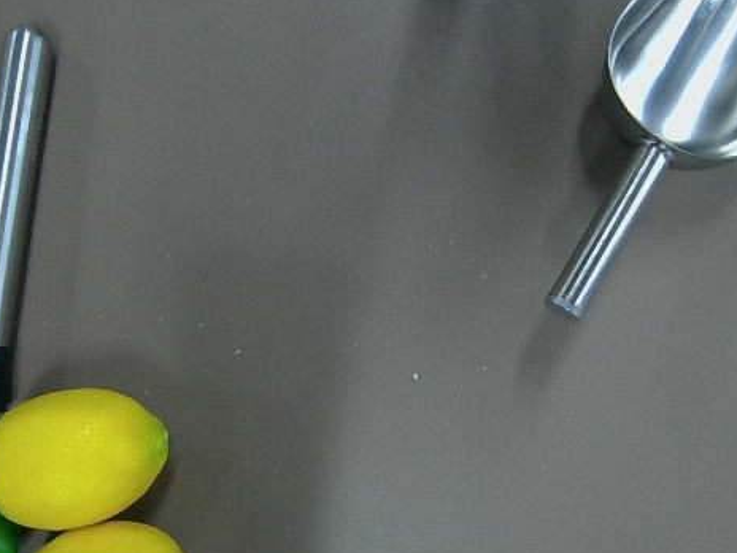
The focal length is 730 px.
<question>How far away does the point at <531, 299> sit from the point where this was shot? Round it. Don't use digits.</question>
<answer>Thirty-nine centimetres.</answer>
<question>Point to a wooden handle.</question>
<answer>Can't see any wooden handle.</answer>
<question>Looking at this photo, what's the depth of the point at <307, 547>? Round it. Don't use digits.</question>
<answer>Thirty-nine centimetres.</answer>
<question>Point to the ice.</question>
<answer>No ice visible.</answer>
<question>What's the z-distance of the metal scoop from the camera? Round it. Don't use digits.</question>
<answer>Thirty-seven centimetres.</answer>
